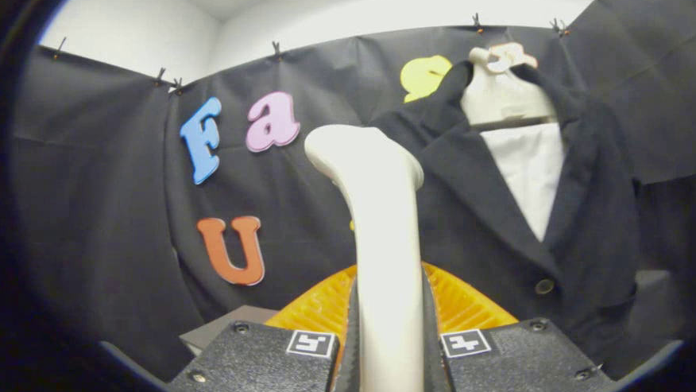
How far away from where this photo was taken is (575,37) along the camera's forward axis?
1.502ft

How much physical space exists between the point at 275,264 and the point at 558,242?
0.755 meters

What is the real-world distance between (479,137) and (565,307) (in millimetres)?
274

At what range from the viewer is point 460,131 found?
26.1 centimetres

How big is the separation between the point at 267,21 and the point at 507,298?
1.905 metres

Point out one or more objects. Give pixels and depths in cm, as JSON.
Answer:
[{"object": "garment steamer", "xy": [383, 255], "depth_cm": 10.7}, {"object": "dark jacket", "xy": [482, 223], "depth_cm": 24.3}, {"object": "smooth white shirt", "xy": [531, 172], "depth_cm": 24.1}]

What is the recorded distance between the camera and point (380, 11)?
0.974 meters

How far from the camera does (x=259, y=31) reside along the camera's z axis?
1234 millimetres

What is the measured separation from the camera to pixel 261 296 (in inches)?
30.67

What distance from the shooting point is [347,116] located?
0.769 metres

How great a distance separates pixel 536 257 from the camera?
8.50 inches

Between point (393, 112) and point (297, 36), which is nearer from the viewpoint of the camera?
point (393, 112)

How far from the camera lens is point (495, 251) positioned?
235mm

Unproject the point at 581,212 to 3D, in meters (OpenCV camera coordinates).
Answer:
(0.266, 0.036, 0.205)

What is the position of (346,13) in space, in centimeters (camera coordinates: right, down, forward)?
(-6.3, -111.0, 104.0)

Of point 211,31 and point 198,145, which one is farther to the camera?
point 211,31

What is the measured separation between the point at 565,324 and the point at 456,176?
0.272m
